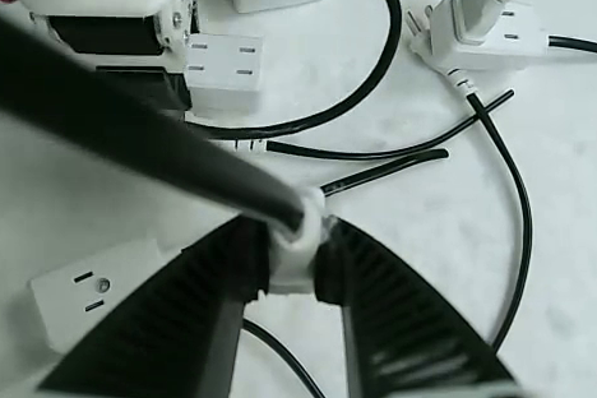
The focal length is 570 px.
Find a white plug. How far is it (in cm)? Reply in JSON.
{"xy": [479, 29], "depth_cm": 25.1}
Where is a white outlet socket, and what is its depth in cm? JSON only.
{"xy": [82, 291], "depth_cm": 21.3}
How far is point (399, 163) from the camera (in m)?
0.26
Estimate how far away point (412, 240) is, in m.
0.26
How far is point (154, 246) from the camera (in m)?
0.23
